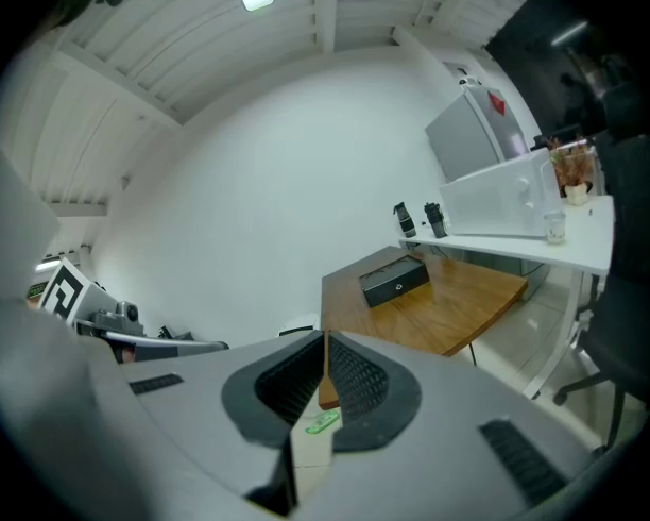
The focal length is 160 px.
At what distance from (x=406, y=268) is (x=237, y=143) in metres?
1.514

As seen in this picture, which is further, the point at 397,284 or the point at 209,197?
the point at 209,197

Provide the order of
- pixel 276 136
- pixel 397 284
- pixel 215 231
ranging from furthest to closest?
pixel 215 231
pixel 276 136
pixel 397 284

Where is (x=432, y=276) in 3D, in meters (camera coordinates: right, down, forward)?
(0.392, 0.062, 0.521)

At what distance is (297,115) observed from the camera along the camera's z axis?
1012 mm

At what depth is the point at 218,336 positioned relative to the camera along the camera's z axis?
4.403ft

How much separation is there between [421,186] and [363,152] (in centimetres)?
53.2

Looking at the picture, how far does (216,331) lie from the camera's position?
1331 mm

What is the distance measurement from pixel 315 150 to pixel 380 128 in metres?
0.568

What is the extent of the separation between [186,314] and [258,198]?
1.400m

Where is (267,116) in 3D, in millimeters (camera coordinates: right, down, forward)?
(-479, -1193, 1009)

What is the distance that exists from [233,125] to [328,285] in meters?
1.546

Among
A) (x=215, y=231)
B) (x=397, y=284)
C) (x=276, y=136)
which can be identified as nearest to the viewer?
(x=397, y=284)

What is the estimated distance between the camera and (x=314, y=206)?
1.142 metres

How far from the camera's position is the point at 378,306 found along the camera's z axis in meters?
0.533

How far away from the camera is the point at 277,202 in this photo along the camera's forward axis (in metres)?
1.134

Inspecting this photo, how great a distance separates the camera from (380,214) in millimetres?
1152

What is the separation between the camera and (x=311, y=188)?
111.9cm

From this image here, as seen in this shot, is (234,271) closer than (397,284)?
No

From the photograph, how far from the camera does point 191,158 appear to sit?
1.051m

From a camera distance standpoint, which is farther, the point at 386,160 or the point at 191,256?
the point at 191,256

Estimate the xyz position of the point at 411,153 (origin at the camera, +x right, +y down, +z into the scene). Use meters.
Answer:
(0.704, -0.859, 1.059)

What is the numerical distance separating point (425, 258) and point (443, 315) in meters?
0.412
